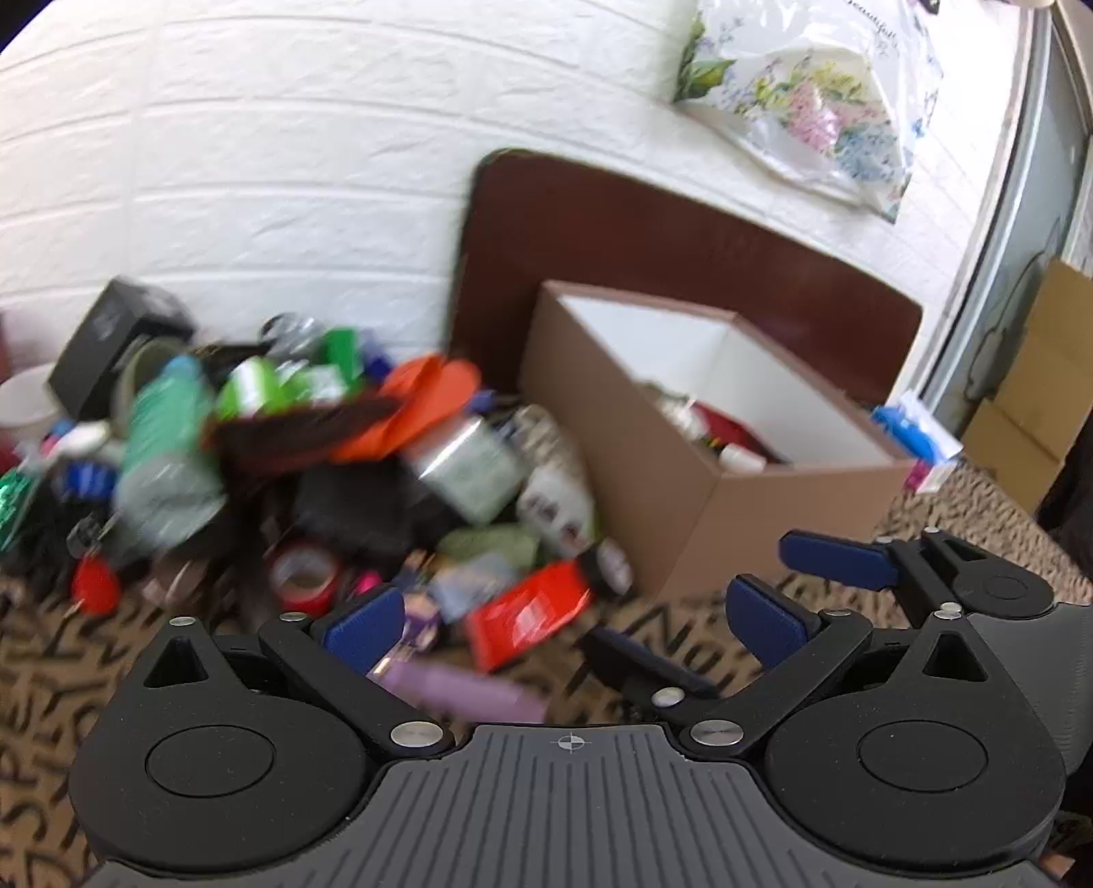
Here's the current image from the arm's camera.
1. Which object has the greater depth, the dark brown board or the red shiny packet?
the dark brown board
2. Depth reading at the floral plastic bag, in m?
0.431 metres
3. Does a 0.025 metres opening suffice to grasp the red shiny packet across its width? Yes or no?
no
